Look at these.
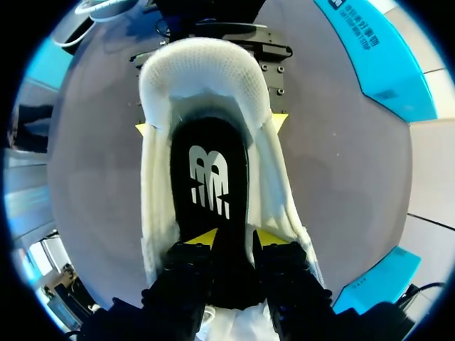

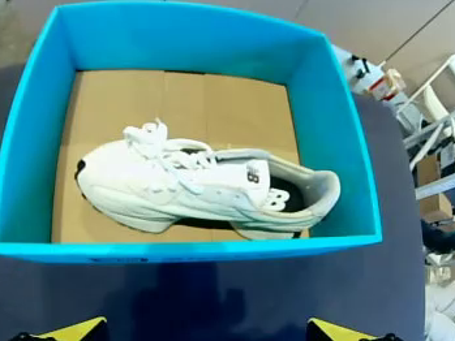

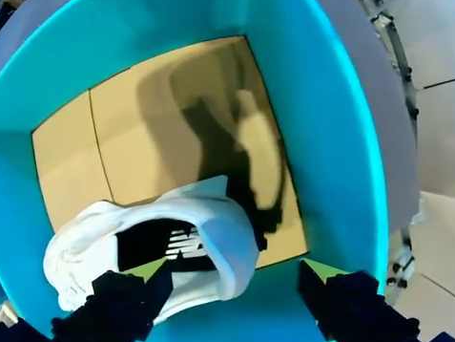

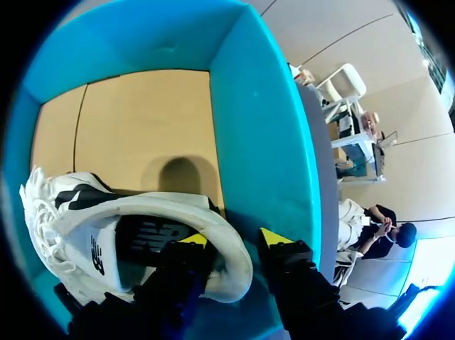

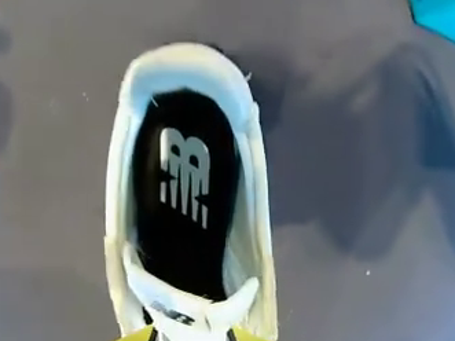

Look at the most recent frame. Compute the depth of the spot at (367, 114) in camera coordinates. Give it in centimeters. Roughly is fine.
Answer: 22 cm.
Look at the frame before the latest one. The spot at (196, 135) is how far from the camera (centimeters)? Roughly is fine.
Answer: 19 cm.
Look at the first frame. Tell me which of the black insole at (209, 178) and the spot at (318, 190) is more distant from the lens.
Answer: The spot at (318, 190).
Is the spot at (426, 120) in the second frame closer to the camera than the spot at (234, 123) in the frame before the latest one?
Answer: No.
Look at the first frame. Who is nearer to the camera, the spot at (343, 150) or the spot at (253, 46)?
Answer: The spot at (253, 46).
